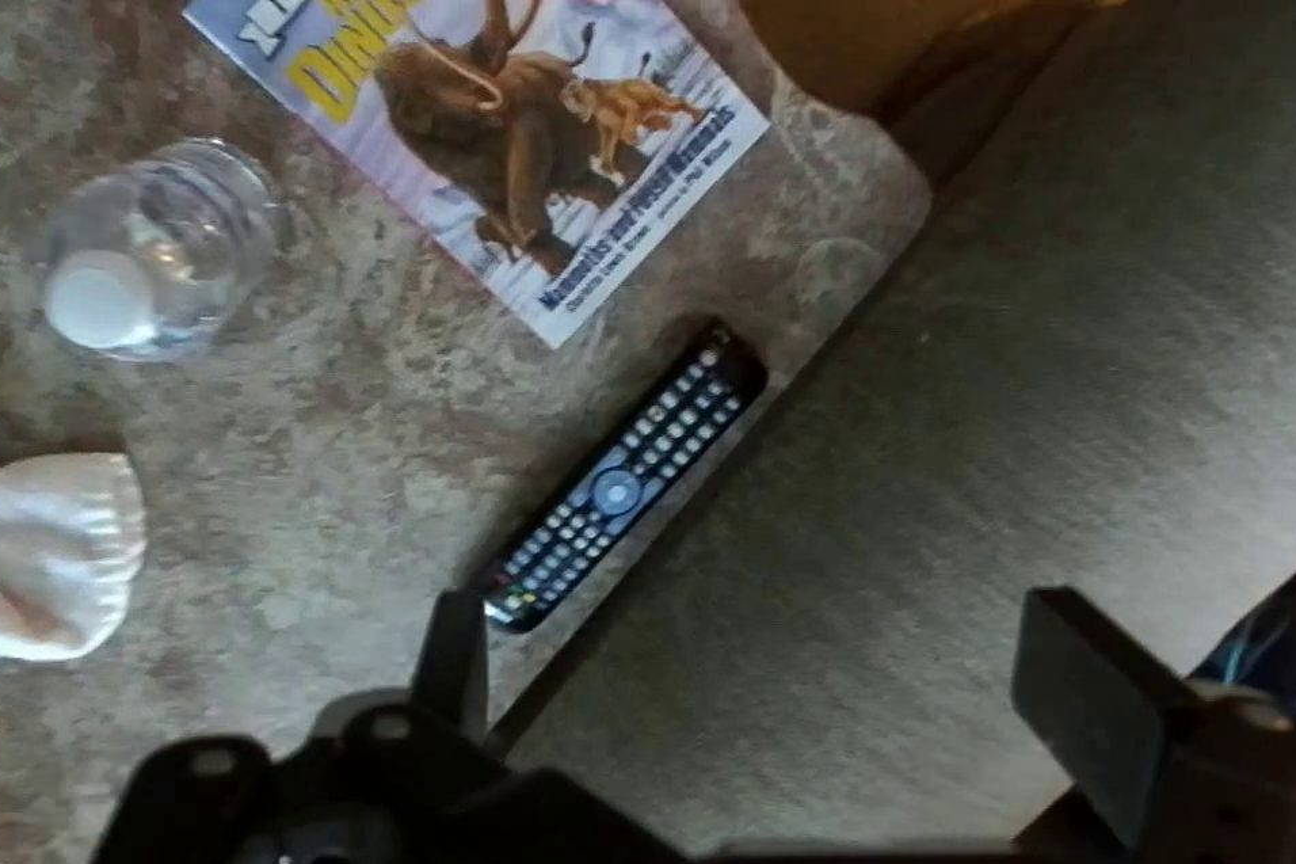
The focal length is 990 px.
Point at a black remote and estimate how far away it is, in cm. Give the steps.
Location: (706, 391)
Edge pixels: (590, 455), (647, 509)
Apparent size = √((647 − 590)² + (509 − 455)²) = 79 px
Physical size ≈ 4.4 cm
Distance from the camera = focal length × physical size / apparent size = 990 × 4.4 / 79 = 55.1 cm
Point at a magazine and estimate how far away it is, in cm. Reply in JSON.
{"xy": [544, 120], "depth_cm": 48.0}
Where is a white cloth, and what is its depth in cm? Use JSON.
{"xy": [2, 551], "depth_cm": 50.6}
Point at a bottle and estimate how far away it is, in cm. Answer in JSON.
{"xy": [159, 239], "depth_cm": 33.7}
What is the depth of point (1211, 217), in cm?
40.3
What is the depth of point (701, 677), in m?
0.523
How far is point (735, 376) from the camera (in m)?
0.523
